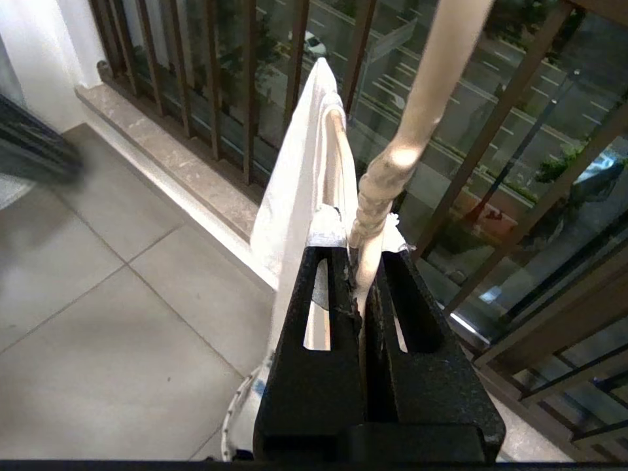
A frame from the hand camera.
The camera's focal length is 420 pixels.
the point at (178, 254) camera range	143.1 cm
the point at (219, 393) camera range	119.7 cm
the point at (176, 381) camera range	120.6 cm
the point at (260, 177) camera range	119.6 cm
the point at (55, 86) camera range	141.0 cm
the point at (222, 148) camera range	123.3 cm
